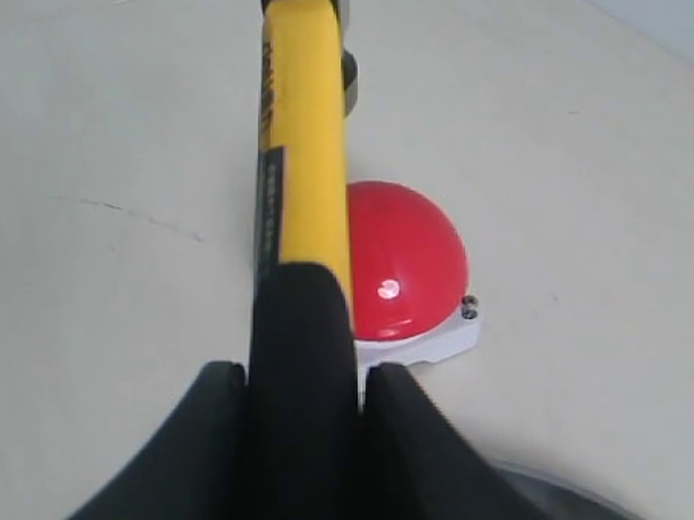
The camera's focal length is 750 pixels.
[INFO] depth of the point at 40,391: 0.355 m
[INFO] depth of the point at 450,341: 0.361 m
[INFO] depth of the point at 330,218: 0.123 m
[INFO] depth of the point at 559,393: 0.362 m
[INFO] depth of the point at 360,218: 0.338 m
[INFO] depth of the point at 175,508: 0.072 m
